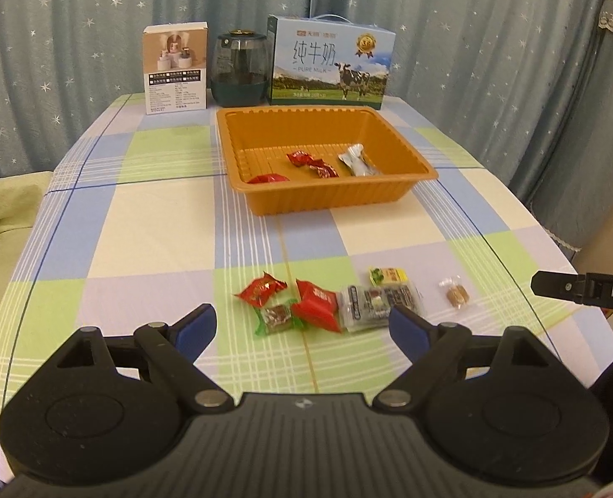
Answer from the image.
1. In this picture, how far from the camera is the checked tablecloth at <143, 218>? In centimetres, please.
35.2
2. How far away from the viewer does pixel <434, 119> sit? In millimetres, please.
967
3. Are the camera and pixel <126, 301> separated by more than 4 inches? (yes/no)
Yes
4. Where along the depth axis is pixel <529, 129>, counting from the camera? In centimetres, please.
98.1
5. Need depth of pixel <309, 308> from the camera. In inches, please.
10.1
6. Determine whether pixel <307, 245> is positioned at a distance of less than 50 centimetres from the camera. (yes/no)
Yes
